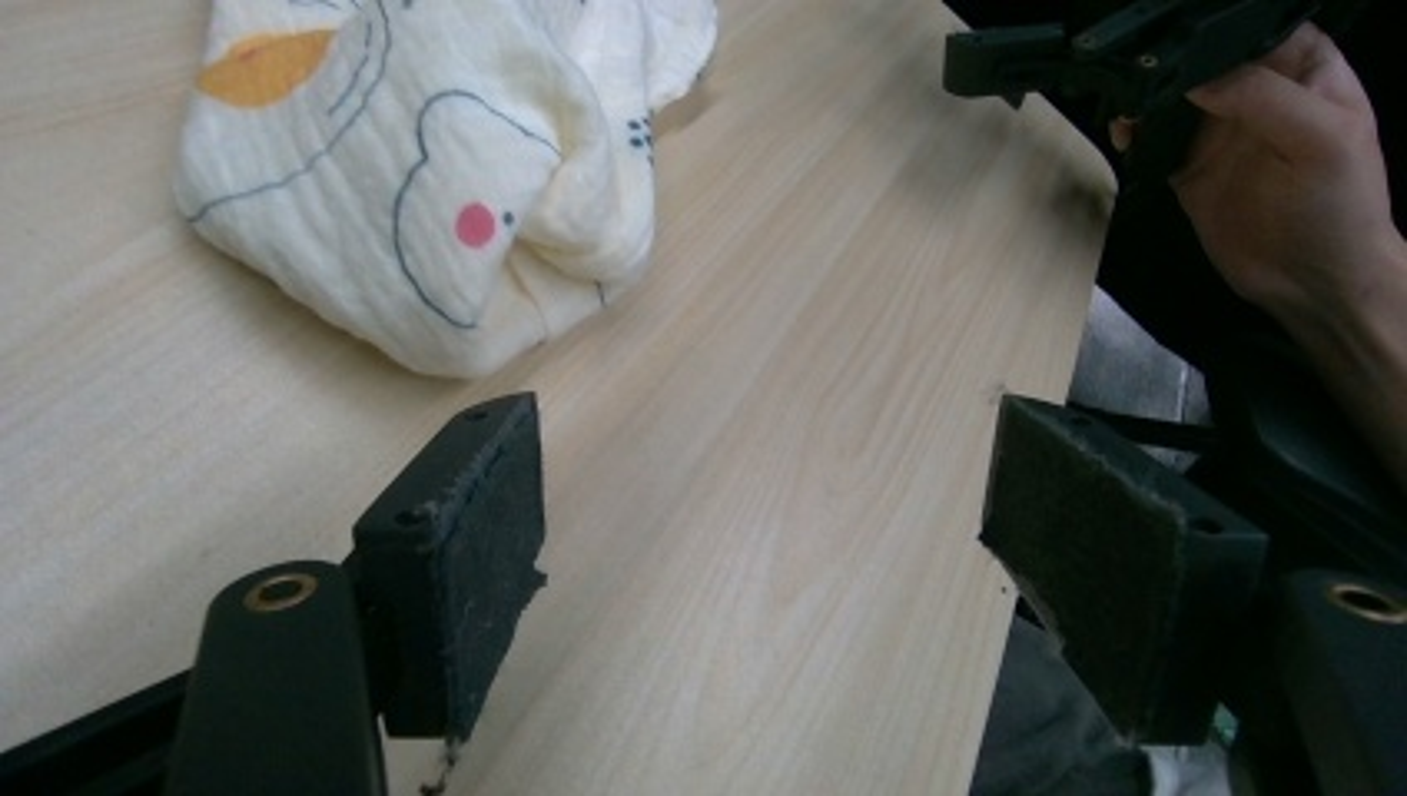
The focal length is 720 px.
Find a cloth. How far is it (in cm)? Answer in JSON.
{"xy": [416, 170], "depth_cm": 13.9}
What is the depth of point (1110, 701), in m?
0.076
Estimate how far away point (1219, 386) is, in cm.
35.0
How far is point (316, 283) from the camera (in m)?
0.143
